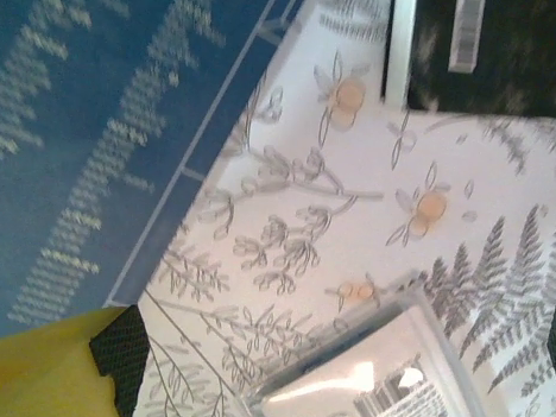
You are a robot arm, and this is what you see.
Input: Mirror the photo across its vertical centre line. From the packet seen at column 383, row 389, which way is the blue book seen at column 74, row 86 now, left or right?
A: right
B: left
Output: A
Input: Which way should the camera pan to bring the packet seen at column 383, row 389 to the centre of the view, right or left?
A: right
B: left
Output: A
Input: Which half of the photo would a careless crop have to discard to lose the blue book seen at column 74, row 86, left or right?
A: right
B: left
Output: B
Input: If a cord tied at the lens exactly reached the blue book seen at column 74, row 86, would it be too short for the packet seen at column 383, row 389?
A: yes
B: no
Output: A
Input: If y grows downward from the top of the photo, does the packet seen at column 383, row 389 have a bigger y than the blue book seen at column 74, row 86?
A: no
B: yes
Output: B
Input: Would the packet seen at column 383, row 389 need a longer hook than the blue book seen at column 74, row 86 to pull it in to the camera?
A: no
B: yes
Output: B
